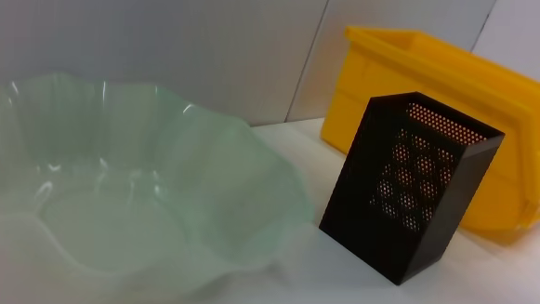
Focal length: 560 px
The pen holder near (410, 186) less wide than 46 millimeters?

no

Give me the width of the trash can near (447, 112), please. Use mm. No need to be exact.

94 millimeters

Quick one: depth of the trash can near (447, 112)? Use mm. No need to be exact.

415 millimeters

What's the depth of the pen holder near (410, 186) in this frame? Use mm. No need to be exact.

367 millimeters

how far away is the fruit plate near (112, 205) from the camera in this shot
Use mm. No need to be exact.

370 millimeters

